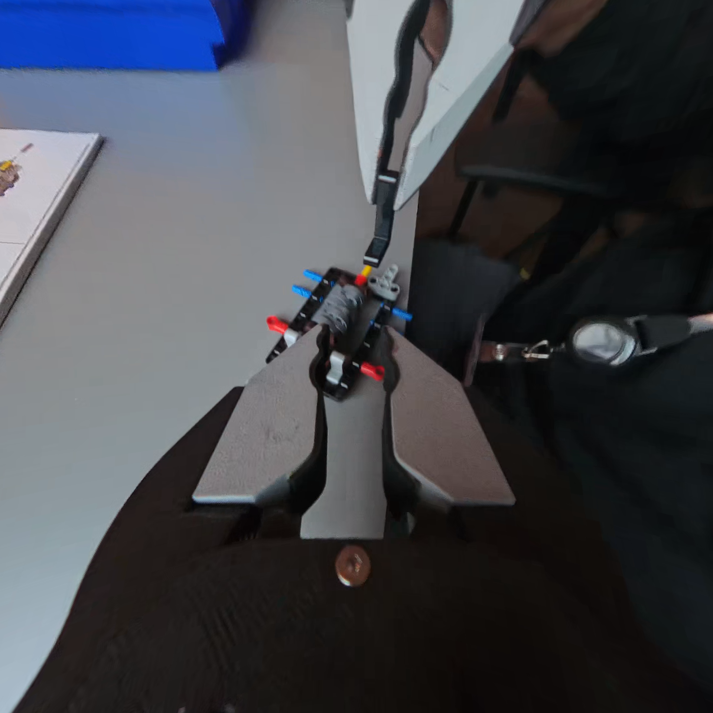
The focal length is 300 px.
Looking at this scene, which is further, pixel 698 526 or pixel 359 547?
pixel 698 526

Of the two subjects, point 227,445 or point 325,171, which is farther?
point 325,171

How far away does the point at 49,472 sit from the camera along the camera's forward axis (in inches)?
6.83

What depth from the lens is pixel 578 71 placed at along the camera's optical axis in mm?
214

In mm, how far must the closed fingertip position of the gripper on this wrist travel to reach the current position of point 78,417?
183

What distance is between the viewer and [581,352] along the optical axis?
6.79 inches

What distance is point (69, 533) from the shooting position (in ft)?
0.533

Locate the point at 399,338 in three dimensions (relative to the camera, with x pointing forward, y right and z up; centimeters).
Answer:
(12.0, 1.7, 0.7)

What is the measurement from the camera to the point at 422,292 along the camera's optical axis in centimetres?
33.8

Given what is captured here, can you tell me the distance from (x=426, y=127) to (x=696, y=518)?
191 millimetres

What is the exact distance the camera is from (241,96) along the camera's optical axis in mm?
312

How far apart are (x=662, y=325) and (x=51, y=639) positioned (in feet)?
1.106

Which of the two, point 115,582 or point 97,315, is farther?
point 97,315

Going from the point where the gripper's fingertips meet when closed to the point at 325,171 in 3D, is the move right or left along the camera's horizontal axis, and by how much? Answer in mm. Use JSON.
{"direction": "left", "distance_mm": 28}

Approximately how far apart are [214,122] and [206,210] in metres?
0.117

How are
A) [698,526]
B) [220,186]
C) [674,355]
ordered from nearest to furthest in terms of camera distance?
[698,526] < [674,355] < [220,186]

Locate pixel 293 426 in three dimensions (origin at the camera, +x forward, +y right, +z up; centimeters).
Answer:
(8.1, -1.7, -1.9)

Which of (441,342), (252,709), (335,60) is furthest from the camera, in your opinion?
(335,60)

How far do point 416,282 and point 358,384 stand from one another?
193 mm

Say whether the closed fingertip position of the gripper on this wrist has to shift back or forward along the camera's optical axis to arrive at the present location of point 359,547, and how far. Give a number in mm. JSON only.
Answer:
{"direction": "back", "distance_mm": 100}

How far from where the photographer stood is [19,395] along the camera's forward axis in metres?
0.190

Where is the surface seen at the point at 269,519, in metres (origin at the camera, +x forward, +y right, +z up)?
(0.059, -0.017, -0.032)

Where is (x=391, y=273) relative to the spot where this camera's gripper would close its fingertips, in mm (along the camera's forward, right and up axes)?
(60, 25, 44)

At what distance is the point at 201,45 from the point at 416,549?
1.524 feet

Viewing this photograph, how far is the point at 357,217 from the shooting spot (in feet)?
0.822

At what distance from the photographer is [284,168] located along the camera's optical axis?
0.890ft

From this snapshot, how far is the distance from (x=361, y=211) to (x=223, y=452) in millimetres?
235
